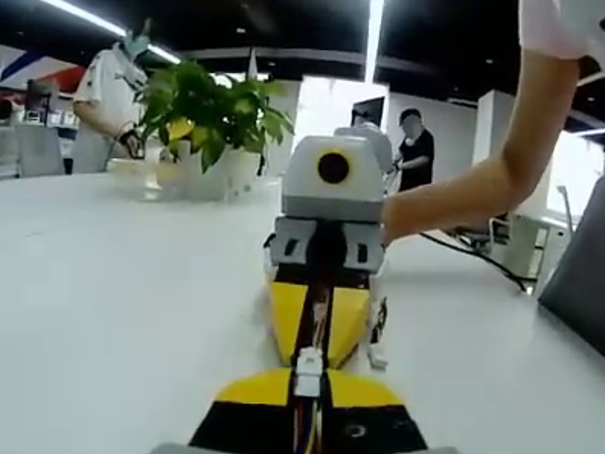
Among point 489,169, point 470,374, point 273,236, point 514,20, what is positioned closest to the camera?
point 470,374

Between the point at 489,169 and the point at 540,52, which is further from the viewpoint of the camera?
the point at 489,169

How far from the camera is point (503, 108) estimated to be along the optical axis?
4.057m

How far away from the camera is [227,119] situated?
25.26 inches

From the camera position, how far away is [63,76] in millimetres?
4203

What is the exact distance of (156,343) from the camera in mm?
157

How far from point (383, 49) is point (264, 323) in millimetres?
4673

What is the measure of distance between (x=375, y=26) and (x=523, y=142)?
3.328m

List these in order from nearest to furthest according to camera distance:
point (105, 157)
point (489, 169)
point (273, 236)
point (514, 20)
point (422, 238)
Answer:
point (273, 236), point (489, 169), point (422, 238), point (105, 157), point (514, 20)

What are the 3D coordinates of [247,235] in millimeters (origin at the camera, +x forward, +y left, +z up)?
(434, 75, -12)

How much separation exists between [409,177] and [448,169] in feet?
7.651

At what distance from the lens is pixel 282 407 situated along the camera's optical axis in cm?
8.7

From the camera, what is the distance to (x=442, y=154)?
504.5 centimetres

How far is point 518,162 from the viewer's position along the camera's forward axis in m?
0.321

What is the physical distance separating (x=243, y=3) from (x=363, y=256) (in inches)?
158.48

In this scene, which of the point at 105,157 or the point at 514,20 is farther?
the point at 514,20

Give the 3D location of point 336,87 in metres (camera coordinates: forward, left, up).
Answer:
(5.156, -0.565, 2.403)

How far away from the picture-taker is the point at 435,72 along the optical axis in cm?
423.2

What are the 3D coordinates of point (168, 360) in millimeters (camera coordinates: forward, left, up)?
(146, 70, -69)

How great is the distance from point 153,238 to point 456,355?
340 millimetres

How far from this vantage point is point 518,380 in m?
0.144

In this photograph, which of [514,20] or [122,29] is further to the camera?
[122,29]

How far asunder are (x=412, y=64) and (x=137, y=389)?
5.038m
